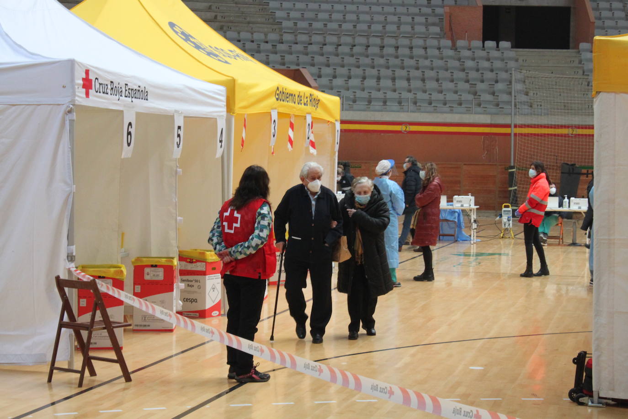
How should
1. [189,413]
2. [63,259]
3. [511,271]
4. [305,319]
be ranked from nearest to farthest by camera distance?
[189,413]
[63,259]
[305,319]
[511,271]

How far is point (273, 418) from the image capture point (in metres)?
8.37

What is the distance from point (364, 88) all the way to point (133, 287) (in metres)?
30.0

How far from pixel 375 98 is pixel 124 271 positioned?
101ft

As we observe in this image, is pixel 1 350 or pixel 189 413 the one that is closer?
pixel 189 413

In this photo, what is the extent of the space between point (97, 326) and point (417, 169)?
16.5 metres

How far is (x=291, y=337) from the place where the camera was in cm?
1263

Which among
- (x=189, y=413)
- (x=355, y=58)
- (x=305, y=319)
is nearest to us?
(x=189, y=413)

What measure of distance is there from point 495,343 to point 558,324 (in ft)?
6.00

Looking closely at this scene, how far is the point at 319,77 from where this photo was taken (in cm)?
4293

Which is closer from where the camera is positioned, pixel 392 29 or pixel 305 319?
pixel 305 319

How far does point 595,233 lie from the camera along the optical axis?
869 centimetres

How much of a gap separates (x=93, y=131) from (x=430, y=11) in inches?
1477

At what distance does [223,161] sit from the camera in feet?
46.3

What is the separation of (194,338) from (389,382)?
3000 millimetres

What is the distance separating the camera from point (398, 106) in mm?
42116

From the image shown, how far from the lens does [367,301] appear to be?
12805mm

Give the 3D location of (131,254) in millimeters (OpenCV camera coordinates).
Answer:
(-1763, 430, 13844)

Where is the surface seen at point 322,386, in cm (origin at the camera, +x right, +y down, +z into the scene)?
(6, 120, 978)

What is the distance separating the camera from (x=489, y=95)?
42905 millimetres

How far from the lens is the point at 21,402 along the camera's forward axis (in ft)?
29.0

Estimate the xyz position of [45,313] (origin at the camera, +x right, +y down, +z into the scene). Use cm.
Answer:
(-193, 75, 1033)

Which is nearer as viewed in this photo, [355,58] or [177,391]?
[177,391]
